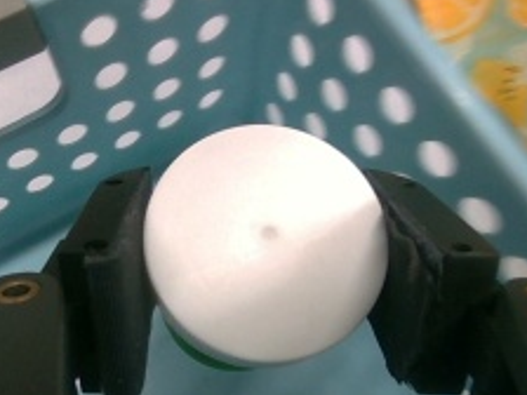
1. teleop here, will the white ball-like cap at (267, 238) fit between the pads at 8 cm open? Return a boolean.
true
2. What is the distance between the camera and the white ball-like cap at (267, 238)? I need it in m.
It's 0.074 m away.
